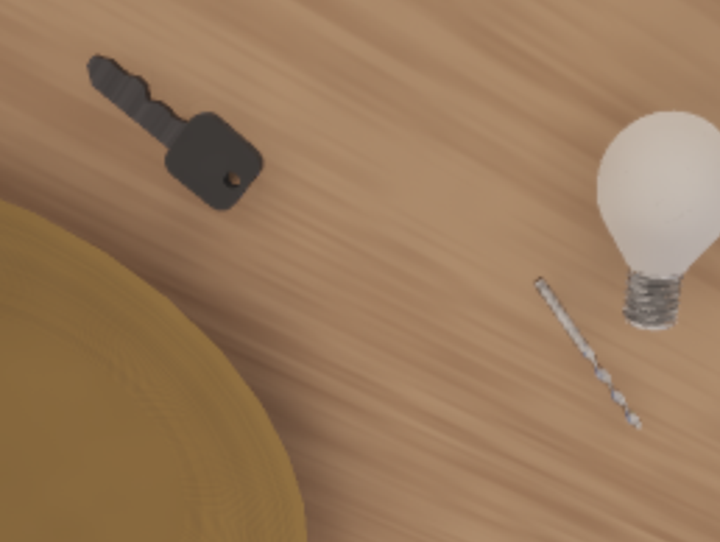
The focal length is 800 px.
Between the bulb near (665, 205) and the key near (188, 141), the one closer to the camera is the bulb.
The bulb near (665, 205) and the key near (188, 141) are 113 mm apart.
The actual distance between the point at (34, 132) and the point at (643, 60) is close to 145 mm.
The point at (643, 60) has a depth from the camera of 185 mm.
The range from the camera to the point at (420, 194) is 208 mm.
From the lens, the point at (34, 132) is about 224 mm away.
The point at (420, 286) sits 216 mm from the camera.
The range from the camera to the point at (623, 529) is 229 mm.
